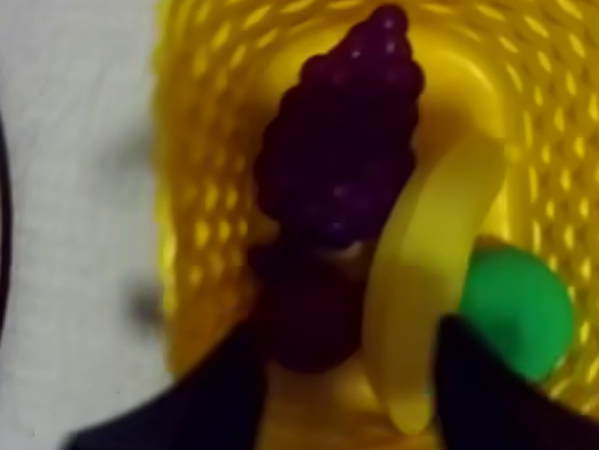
The camera's distance to the round green toy fruit at 516,317 comes out to 0.192 m.
From the viewpoint of this photo, the surface at 415,183 is 0.200 m away.
The camera sees the surface at 455,30 at a depth of 0.232 m.
Of the two, the surface at 286,386 and the surface at 284,176, the one nearest the camera is the surface at 284,176.
The surface at 459,222 appears at a camera distance of 0.194 m.
